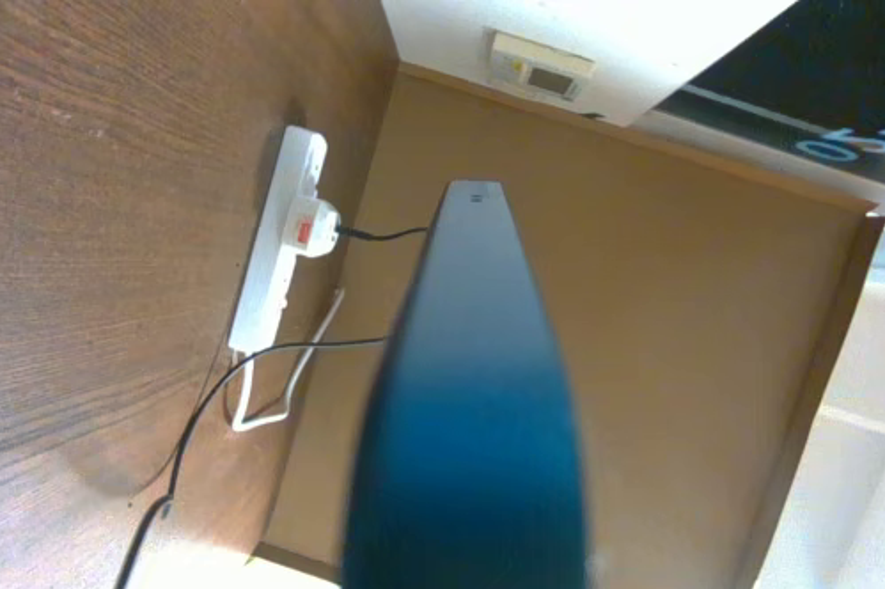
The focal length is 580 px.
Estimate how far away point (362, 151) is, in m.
0.803
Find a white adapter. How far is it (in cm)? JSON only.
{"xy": [297, 231], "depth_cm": 49.8}
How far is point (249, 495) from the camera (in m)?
0.757
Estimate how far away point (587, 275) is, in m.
0.914
